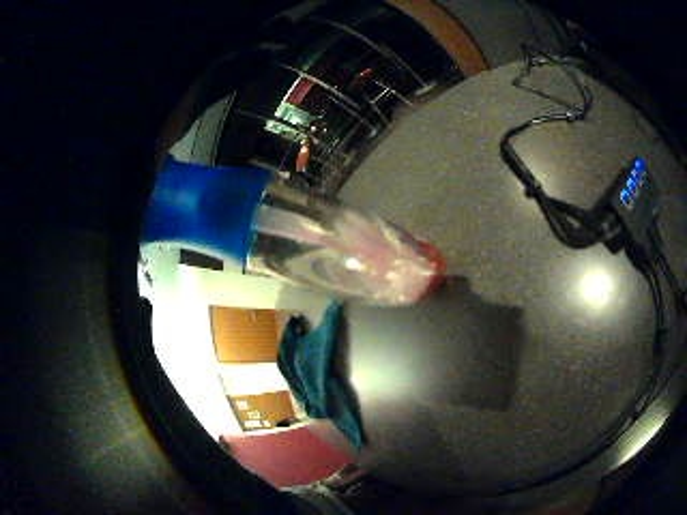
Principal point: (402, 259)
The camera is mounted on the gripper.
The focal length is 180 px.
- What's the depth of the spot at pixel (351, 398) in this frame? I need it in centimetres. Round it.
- The camera is 24 centimetres from the spot at pixel (351, 398).
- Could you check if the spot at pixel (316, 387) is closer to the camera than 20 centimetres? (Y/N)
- N
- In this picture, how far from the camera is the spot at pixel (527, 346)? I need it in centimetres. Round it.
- Somewhere near 10 centimetres.
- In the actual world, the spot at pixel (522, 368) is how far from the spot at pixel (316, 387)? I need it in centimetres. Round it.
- It's about 38 centimetres.
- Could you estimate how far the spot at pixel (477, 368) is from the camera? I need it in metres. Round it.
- It's 0.12 metres away.
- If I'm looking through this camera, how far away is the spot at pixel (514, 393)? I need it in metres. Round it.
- The camera is 0.09 metres from the spot at pixel (514, 393).
